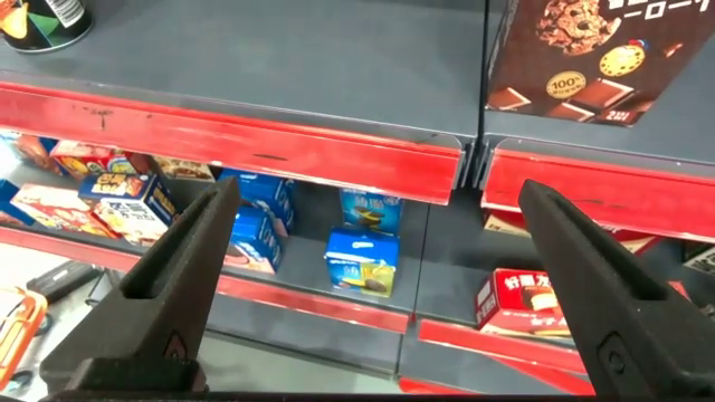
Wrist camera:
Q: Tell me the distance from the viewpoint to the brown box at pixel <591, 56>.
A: 21 centimeters
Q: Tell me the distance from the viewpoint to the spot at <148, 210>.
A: 55 centimeters
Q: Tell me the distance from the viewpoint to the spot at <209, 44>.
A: 30 centimeters
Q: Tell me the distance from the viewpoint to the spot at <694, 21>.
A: 18 centimeters
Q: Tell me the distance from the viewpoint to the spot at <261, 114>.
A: 26 centimeters
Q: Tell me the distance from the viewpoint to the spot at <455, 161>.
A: 25 centimeters
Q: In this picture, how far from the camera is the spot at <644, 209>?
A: 25 centimeters
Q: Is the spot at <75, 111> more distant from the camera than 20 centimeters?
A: Yes
